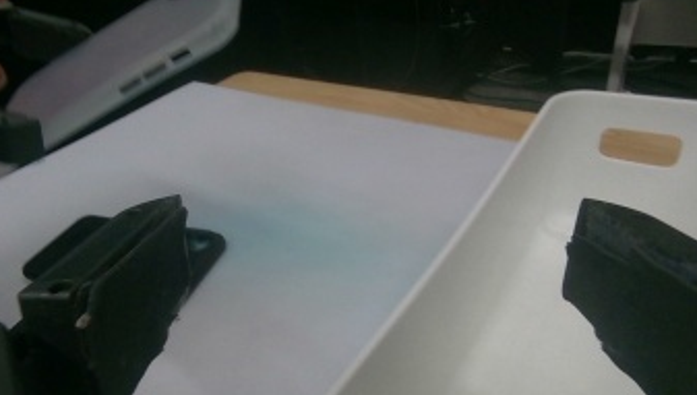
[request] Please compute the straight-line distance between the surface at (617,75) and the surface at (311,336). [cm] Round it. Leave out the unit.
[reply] 164
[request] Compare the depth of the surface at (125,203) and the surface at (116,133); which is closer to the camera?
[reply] surface at (125,203)
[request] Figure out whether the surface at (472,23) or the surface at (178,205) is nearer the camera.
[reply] surface at (178,205)
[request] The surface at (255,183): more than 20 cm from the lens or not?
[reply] yes
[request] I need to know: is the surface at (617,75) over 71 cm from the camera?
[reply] yes
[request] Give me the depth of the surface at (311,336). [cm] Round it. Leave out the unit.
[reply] 28
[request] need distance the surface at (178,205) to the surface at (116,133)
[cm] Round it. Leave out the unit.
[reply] 57
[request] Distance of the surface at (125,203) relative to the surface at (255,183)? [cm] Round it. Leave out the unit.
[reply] 13
